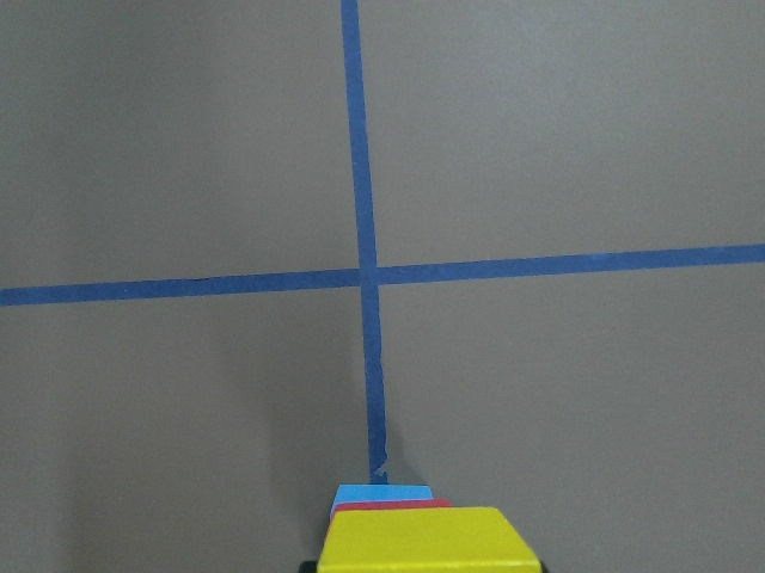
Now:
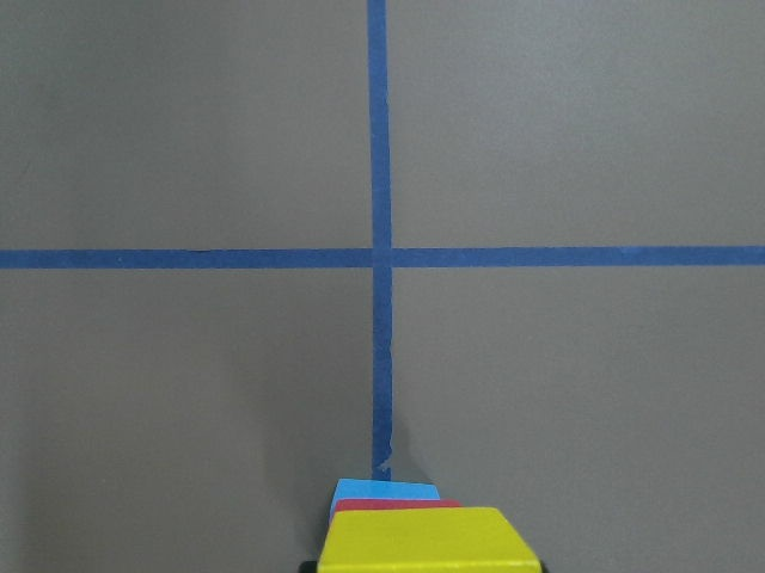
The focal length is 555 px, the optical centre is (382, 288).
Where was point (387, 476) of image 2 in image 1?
[384, 480]
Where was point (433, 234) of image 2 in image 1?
[415, 252]
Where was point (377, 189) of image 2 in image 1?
[360, 212]
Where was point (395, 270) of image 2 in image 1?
[381, 287]
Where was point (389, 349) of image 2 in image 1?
[379, 361]
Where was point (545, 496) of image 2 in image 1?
[532, 490]
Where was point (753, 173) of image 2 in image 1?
[710, 179]
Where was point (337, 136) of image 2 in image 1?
[321, 165]
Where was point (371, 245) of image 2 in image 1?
[357, 265]
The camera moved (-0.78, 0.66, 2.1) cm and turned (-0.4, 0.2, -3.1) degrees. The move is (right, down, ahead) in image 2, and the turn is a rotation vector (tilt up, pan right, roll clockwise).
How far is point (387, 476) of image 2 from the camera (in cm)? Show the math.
Match in image 1: (384, 480)
Lens distortion: small
Without the rotation = (384, 480) rotated by (0.4, -0.2, 3.1) degrees = (372, 475)
Shift in x = 372 - 387 = -15 px
Pixels from centre = 372 - 382 = -10 px
Depth = (focal length * move right - pixels from centre * move ahead) / shift = (555 * (-0.78) - (-10) * 2.1) / (-15) = (-432.9 - (-21)) / (-15) = -411.9 / (-15) = 27.5 cm
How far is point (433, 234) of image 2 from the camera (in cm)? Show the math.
Match in image 1: (415, 252)
Lens distortion: small
Without the rotation = (415, 252) rotated by (0.4, -0.2, 3.1) degrees = (415, 250)
Shift in x = 415 - 433 = -18 px
Pixels from centre = 415 - 382 = 33 px
Depth = (focal length * move right - pixels from centre * move ahead) / shift = (555 * (-0.78) - 33 * 2.1) / (-18) = (-432.9 - 69.3) / (-18) = -502.2 / (-18) = 27.9 cm
